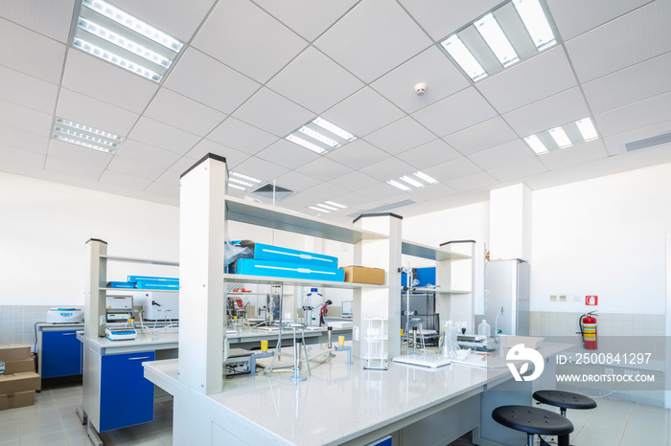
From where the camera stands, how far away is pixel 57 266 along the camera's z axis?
5562 mm

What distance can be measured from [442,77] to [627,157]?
9.92 ft

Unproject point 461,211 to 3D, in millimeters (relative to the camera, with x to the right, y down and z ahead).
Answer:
(2282, -217, 6590)

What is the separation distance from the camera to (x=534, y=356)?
266cm

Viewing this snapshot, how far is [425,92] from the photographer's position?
119 inches

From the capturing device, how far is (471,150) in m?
4.15

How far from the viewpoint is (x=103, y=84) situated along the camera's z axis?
9.84 ft

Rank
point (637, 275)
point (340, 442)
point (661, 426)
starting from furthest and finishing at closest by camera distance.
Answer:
point (637, 275) > point (661, 426) > point (340, 442)

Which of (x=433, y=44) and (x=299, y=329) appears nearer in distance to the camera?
(x=433, y=44)

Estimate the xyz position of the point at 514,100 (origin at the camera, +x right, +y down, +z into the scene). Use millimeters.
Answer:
(1534, -1057, 3123)

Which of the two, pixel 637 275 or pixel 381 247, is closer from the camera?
pixel 381 247

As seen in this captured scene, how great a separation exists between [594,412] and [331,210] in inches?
191

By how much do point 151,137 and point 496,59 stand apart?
3.44m

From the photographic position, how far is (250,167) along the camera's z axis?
4859 millimetres

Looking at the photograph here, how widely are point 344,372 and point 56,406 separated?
3.86m

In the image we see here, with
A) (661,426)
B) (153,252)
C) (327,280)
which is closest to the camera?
(327,280)

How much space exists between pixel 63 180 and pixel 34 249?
3.61 feet

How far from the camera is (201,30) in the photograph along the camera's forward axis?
2.41 meters

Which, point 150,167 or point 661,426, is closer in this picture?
point 661,426

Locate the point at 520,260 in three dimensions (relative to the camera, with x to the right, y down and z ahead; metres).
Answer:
(2.54, 0.52, 4.99)

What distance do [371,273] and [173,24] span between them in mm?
2064

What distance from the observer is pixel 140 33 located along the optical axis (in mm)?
2506

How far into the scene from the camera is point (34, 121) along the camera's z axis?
11.8ft
